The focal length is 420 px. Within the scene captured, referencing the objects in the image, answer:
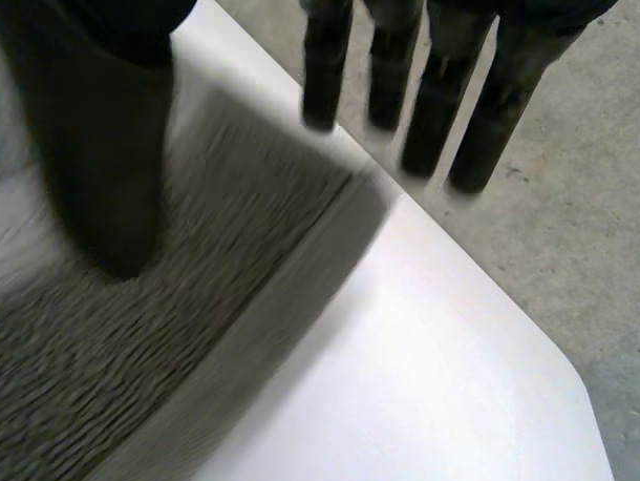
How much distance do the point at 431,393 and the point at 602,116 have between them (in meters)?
0.365

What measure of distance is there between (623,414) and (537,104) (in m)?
0.393

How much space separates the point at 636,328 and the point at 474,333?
10.03 inches

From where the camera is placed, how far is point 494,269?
0.519 metres

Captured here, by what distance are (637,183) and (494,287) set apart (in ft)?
0.606

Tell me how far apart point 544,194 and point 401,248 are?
0.676ft

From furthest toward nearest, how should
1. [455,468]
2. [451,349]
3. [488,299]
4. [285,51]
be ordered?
[285,51], [488,299], [451,349], [455,468]

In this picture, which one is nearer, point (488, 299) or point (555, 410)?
point (555, 410)

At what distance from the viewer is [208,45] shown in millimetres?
446

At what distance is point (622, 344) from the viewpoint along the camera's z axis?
1.593 ft

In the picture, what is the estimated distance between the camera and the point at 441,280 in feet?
1.325

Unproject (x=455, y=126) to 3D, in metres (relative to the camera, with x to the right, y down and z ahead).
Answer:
(0.162, -0.136, 0.493)

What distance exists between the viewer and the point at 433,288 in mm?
379

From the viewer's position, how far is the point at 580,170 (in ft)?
1.486

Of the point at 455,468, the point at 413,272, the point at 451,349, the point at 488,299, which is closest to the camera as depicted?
the point at 455,468

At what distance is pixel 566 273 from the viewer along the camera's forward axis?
0.488m

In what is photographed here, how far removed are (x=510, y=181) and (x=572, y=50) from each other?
145 mm

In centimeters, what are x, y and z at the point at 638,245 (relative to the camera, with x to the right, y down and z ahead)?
(35.1, 0.5, 45.1)

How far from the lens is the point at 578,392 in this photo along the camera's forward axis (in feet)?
1.460

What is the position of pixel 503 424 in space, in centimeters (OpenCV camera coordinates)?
(13.0, 13.0, 29.0)

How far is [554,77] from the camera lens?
0.438m

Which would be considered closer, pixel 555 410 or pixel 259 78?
pixel 555 410

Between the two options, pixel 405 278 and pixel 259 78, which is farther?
pixel 259 78
